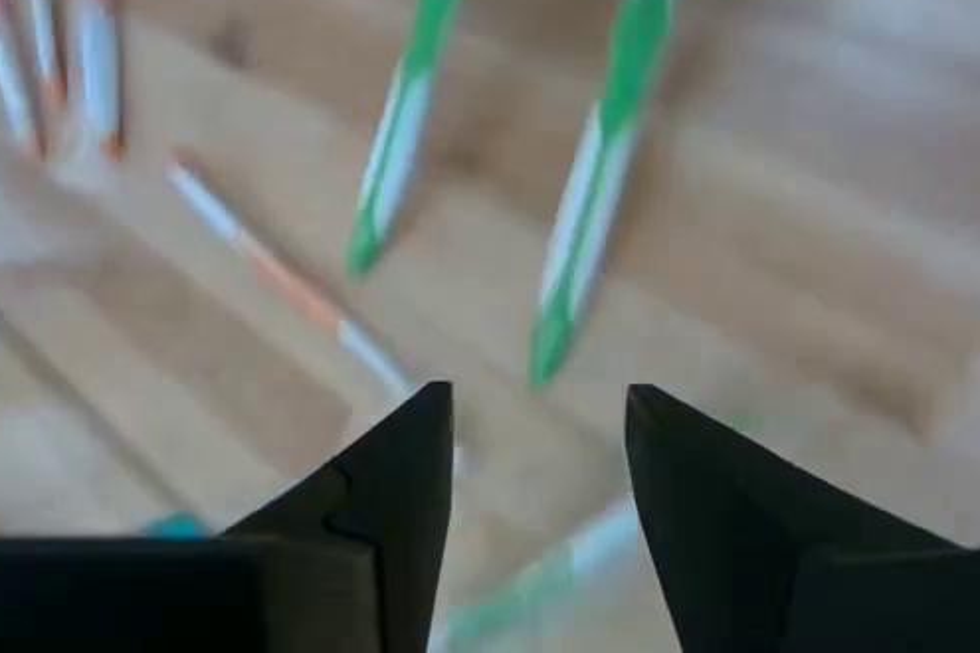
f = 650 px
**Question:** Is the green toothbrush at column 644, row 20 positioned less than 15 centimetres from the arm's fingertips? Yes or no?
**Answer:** Yes.

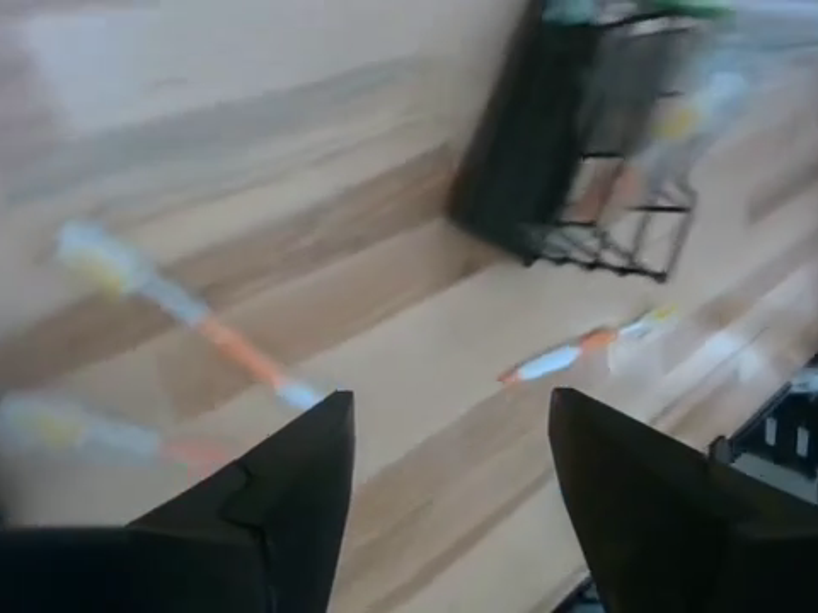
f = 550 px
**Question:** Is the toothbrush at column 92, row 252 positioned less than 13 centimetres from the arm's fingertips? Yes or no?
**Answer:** No.

